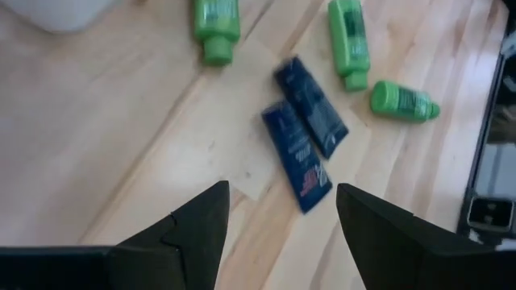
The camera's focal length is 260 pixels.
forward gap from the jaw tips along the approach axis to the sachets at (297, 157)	11.8 cm
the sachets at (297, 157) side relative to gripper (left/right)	Right
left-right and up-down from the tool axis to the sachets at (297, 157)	Right: 2.3 cm, down: 3.2 cm
